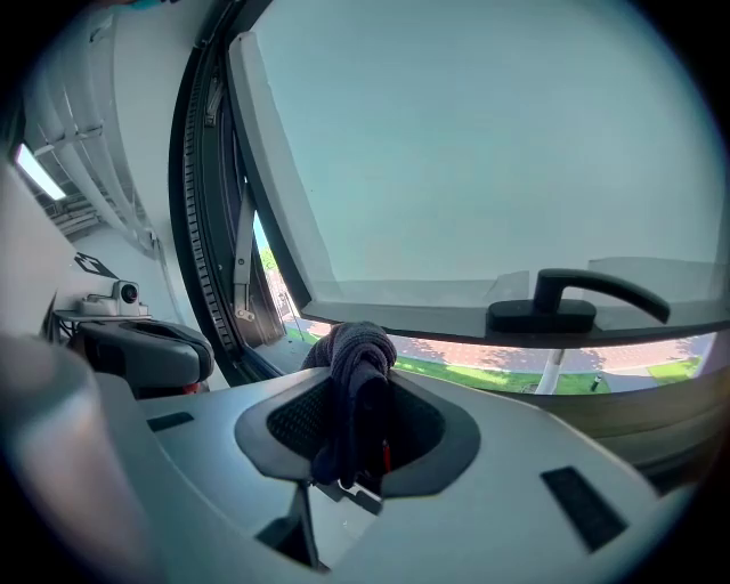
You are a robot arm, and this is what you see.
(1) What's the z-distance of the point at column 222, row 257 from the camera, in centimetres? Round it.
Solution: 25 centimetres.
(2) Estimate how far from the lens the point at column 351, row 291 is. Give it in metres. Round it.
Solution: 0.30 metres.
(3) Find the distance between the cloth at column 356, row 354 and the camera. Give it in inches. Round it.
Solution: 3 inches.
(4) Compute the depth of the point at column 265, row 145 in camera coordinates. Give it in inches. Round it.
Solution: 10 inches.
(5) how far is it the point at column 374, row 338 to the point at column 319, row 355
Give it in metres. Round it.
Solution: 0.04 metres.
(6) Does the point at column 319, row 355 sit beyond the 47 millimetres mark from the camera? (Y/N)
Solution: Y.
